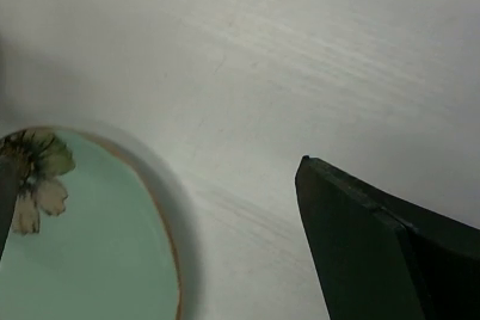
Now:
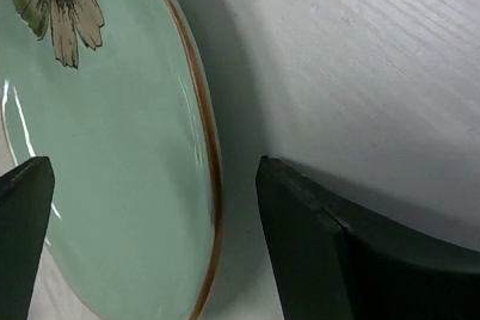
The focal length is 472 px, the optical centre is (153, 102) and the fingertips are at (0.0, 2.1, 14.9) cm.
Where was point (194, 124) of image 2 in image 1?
[158, 237]
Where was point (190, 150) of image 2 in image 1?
[157, 255]
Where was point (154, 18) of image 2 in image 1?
[120, 180]
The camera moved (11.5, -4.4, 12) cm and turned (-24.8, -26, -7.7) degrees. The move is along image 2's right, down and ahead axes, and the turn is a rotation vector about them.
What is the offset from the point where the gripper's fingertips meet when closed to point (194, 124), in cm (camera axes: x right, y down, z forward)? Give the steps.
Match in image 1: (158, 237)
Lens distortion: small
Corrected for the turn = (158, 237) rotated by (24.8, 26, 7.7) degrees = (383, 44)
Shift in x = 383 - 194 = 189 px
Pixels from centre = 383 - 153 = 230 px
Depth = (focal length × move right - pixels from centre × move ahead) / shift = (472 × 11.5 - 230 × 12) / 189 = (5428 - 2760) / 189 = 2668 / 189 = 14.1 cm
Right of the camera = (x - centre x) × depth / focal length = (194 - 153) × 14.1 / 472 = 1.2 cm
Down from the camera = (y - centre y) × depth / focal length = (124 - 102) × 14.1 / 472 = 0.7 cm
Offset = (right, down, depth) - fingertips = (1.2, 0.7, 14.1) - (0.0, 2.1, 14.9) = (1.2, -1.4, -0.8) cm
Would closing now pinch that exact spot? maybe
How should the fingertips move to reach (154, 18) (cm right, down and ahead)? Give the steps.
Match in image 1: (120, 180)
Lens distortion: small
Corrected for the turn = (120, 180) rotated by (24.8, 26, 7.7) degrees = (352, -23)
Shift in x = 352 - 154 = 198 px
Pixels from centre = 352 - 153 = 199 px
Depth = (focal length × move right - pixels from centre × move ahead) / shift = (472 × 11.5 - 199 × 12) / 198 = (5428 - 2388) / 198 = 3040 / 198 = 15.4 cm
Right of the camera = (x - centre x) × depth / focal length = (154 - 153) × 15.4 / 472 = 0.0 cm
Down from the camera = (y - centre y) × depth / focal length = (18 - 102) × 15.4 / 472 = -2.7 cm
Offset = (right, down, depth) - fingertips = (0.0, -2.7, 15.4) - (0.0, 2.1, 14.9) = (0.0, -4.8, 0.5) cm
Would closing now pinch that exact spot? no
